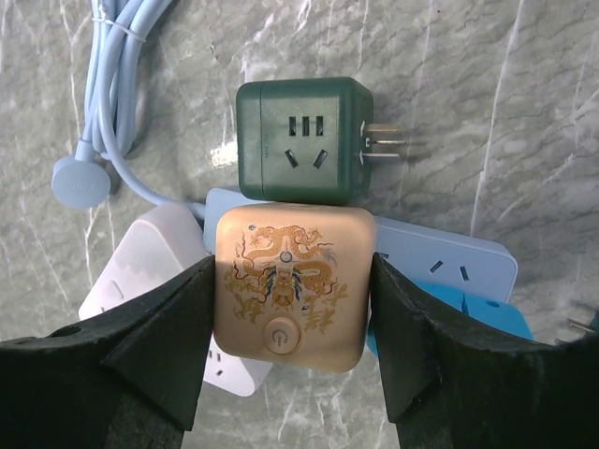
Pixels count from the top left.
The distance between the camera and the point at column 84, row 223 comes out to 30 cm.
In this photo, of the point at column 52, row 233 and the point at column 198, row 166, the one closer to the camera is the point at column 198, row 166.
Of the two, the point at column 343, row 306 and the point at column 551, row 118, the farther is the point at column 551, row 118.
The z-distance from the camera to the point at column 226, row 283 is 13 cm.
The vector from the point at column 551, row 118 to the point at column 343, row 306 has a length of 14 cm.
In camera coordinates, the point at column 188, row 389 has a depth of 11 cm.
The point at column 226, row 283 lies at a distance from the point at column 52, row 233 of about 26 cm.
